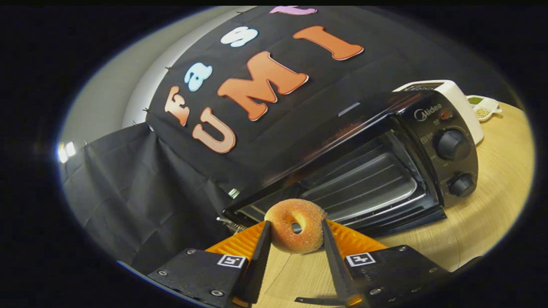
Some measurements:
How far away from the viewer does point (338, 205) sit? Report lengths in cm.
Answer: 25.0 cm
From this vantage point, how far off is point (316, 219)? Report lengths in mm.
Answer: 125 mm
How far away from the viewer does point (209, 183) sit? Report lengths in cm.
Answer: 120.4 cm
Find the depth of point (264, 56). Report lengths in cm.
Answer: 65.6 cm
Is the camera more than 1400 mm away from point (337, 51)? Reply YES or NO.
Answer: NO
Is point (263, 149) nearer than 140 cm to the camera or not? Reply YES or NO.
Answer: YES
